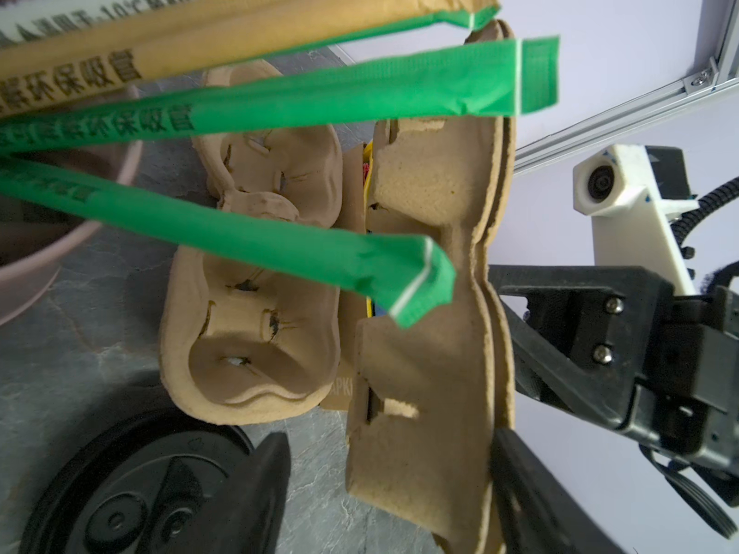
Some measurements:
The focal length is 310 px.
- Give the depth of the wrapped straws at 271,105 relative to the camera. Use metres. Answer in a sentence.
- Along the camera's viewing axis, the wrapped straws at 271,105 is 0.073m out.
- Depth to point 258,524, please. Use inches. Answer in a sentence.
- In this image, the depth of point 258,524 is roughly 3.1in.
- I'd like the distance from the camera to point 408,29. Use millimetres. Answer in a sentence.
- Measured from the camera, point 408,29 is 70mm away.
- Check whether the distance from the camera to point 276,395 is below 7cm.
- no
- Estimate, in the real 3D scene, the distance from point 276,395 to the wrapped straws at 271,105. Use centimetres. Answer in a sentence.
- The 3D distance between point 276,395 and the wrapped straws at 271,105 comes to 13.3cm.
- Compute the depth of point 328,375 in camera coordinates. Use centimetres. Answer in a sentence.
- The depth of point 328,375 is 18.7cm.
